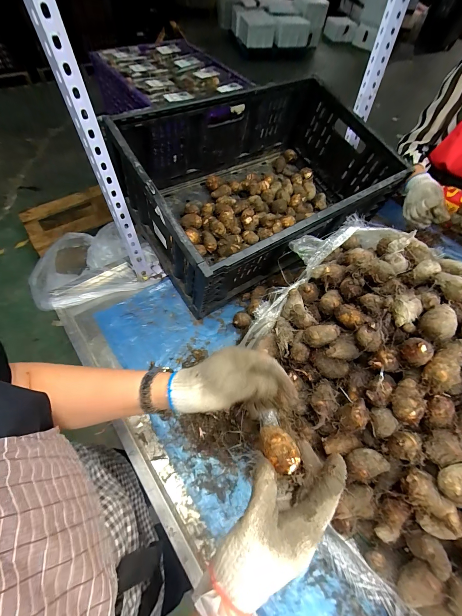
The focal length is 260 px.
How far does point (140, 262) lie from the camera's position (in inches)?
26.70

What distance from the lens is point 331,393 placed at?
1.285ft

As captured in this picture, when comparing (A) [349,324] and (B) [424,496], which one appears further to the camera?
(A) [349,324]

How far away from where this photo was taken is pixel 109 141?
0.551 m

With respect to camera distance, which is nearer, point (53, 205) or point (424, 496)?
point (424, 496)

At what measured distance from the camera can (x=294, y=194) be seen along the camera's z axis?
804 mm

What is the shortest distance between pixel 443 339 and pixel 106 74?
5.269 ft

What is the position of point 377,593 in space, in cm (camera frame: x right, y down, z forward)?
(18.4, 35.6, 32.9)

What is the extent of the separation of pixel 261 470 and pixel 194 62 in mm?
1404

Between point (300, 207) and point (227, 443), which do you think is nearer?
point (227, 443)

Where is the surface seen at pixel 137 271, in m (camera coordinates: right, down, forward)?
(-0.247, -0.096, 0.696)

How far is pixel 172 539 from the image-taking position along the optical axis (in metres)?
0.406

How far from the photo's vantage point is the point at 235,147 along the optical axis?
778 millimetres

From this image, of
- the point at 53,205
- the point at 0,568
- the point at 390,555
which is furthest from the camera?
the point at 53,205

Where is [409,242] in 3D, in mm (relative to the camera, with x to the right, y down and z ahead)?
(301, -110, 443)

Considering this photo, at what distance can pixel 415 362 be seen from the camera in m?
0.339

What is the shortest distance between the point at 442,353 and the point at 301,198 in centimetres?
60.7

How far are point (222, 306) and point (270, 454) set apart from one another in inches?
16.38

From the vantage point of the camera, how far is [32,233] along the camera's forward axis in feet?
6.464

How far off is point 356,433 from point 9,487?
1.276 feet

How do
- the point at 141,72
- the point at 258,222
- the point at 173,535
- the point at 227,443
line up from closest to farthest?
the point at 173,535 → the point at 227,443 → the point at 258,222 → the point at 141,72

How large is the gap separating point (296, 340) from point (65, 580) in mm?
374

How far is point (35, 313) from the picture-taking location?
5.420 ft
